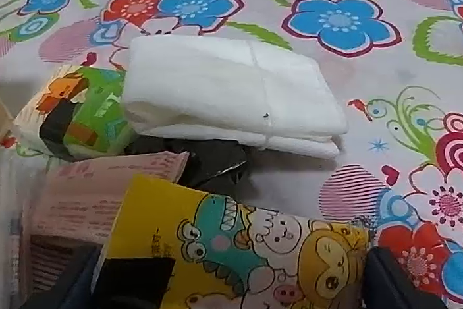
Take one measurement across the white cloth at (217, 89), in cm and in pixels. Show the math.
Real span ≈ 8.6 cm
Edge pixels: (125, 78), (338, 105)
Span in the image = √((338 − 125)² + (105 − 78)²) = 215 px
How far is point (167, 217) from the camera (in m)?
0.102
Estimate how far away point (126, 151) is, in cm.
17.2
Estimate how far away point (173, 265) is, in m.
0.098
